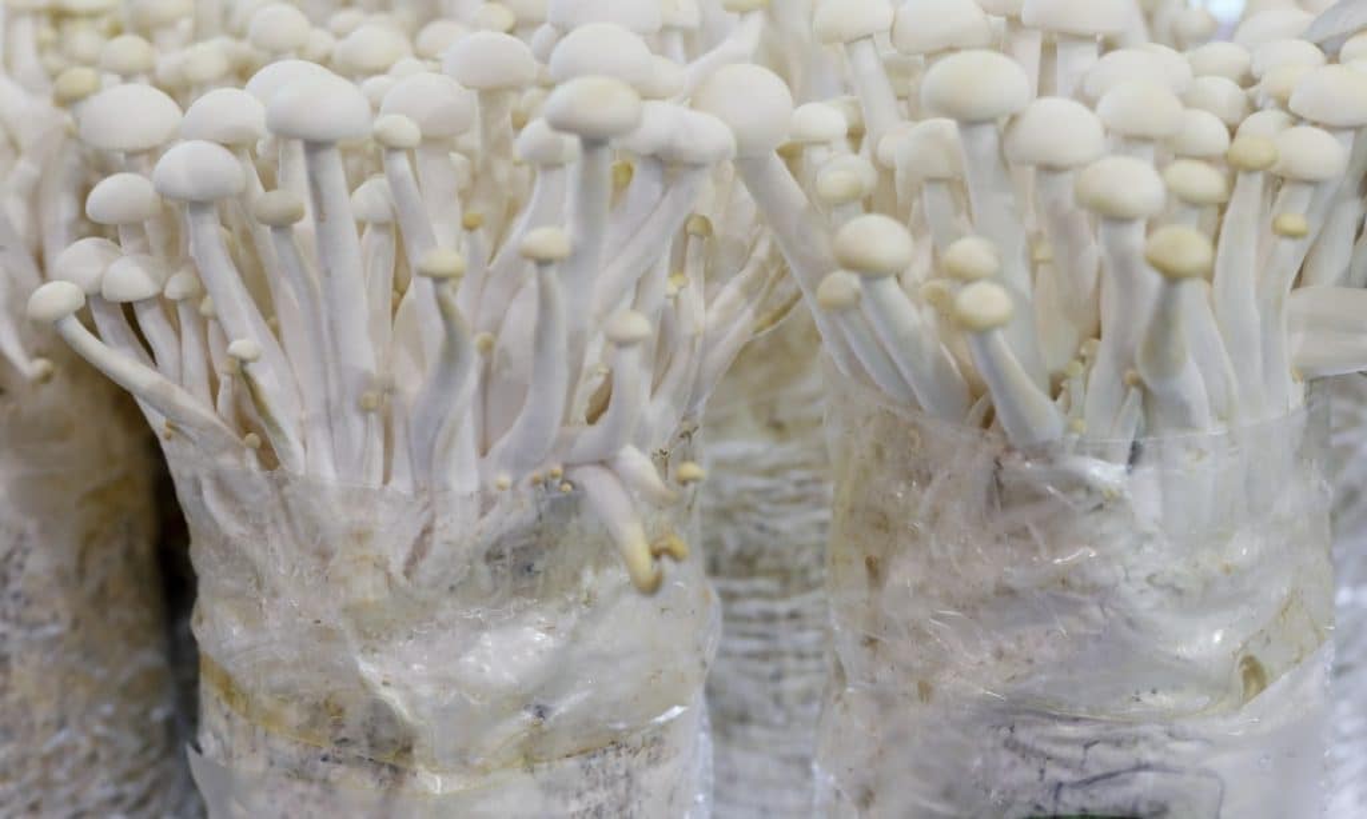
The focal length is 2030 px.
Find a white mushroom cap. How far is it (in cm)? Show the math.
Location: (976, 86)
Endpoints: (921, 88), (1028, 84)
Apparent size = sqrt((1028 - 921)**2 + (88 - 84)**2) = 107 px
Real size ~ 2.3 cm
Distance = focal length * real size / apparent size = 2030 * 2.3 / 107 = 43.6 cm
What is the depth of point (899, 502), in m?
0.502
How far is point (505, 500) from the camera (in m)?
0.488
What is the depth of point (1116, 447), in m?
0.464
